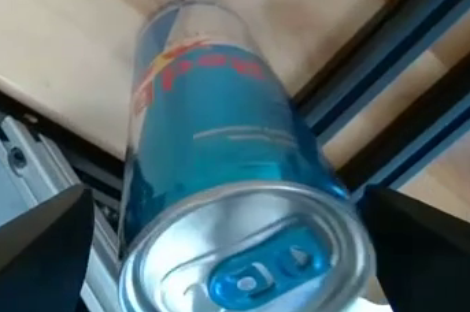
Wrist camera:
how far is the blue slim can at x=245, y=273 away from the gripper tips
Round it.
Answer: 1 in
